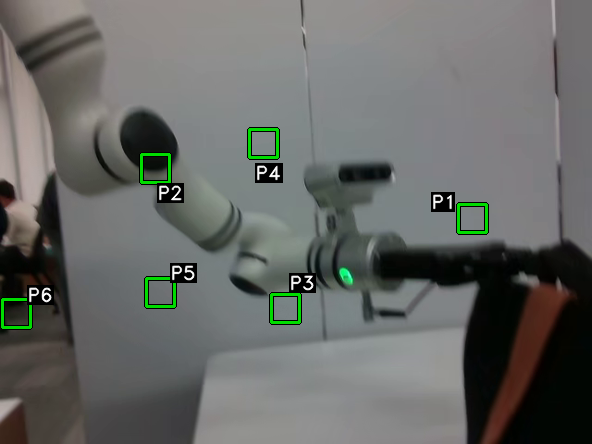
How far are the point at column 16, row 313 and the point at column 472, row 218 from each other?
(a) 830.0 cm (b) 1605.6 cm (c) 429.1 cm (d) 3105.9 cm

c

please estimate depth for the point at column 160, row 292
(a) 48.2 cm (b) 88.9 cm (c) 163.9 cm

b

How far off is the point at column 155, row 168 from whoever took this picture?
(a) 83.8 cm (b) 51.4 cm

b

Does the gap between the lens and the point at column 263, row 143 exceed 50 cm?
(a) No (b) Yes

b

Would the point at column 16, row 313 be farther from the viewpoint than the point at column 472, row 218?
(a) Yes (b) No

a

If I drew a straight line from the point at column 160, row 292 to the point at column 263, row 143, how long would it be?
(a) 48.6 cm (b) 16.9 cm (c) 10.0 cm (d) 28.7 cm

d

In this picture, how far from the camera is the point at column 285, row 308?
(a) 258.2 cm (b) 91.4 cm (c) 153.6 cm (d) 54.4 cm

b

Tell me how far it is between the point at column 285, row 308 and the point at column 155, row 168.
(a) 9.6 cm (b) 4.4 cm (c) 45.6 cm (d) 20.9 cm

c

